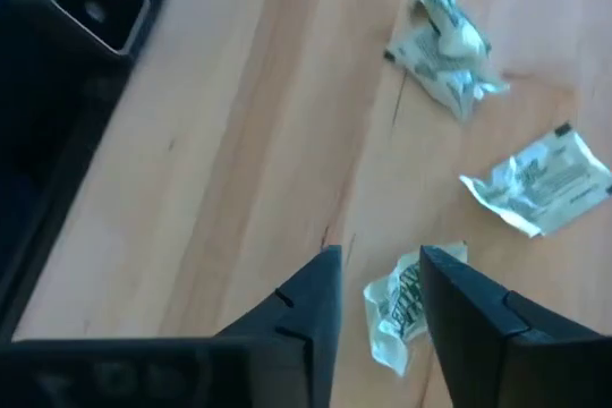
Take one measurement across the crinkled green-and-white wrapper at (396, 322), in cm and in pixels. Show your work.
Actual size ~ 3.7 cm
Endpoints: (391, 272), (402, 375)
Size in pixels = sqrt((402 - 391)**2 + (375 - 272)**2) = 104 px
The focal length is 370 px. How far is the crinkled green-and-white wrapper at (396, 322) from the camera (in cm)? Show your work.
Depth = focal length * actual size / size in pixels = 370 * 3.7 / 104 = 13.2 cm
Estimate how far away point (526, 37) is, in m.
0.174
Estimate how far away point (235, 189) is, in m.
0.173
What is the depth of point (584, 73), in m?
0.165
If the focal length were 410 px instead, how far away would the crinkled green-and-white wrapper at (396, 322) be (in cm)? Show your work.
Depth = focal length * actual size / size in pixels = 410 * 3.7 / 104 = 14.6 cm
